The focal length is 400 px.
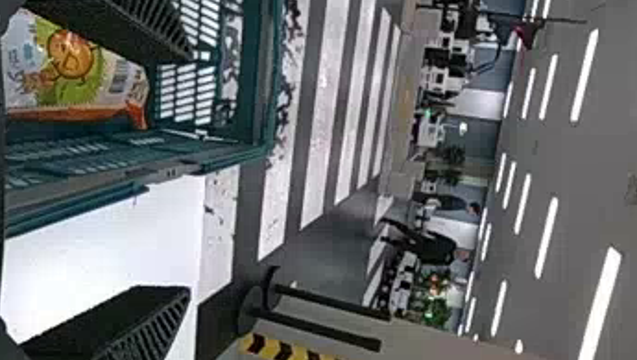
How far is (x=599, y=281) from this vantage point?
379.6 centimetres

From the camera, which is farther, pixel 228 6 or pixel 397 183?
pixel 397 183

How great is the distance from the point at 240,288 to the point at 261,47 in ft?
7.53

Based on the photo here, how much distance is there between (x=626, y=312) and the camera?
313.2 cm

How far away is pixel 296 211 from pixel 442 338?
1455mm

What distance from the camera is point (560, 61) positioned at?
7097 millimetres

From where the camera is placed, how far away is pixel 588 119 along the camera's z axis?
16.466 feet

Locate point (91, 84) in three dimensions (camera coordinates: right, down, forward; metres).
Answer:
(-0.181, -0.077, 0.326)

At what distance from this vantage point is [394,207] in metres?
8.89

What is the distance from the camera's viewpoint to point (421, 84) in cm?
885.7

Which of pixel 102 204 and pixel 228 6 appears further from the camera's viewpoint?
pixel 228 6

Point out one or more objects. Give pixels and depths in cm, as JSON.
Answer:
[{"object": "crate", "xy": [216, 154], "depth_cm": 36.8}]

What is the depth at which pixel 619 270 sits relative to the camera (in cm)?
340.8

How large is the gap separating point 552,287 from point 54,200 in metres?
6.09

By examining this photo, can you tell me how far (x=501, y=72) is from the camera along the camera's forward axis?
41.765ft

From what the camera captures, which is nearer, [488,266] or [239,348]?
[239,348]

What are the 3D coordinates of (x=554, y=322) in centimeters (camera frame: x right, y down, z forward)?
(293.6, 176.9, 480.3)

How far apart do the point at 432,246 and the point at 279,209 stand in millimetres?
5216
